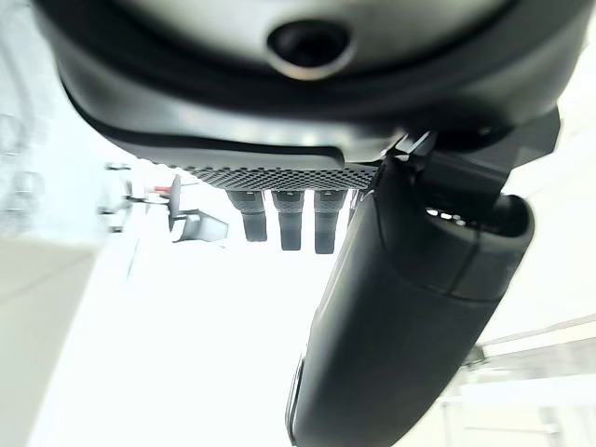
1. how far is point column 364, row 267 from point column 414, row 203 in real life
Around 18 mm.
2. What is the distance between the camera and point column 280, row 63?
Around 44 mm.
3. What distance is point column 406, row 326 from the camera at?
Around 66 mm.
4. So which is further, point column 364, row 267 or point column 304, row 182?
Point column 304, row 182.
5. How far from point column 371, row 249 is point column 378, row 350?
Around 26 mm.
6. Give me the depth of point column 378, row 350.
Around 70 mm.
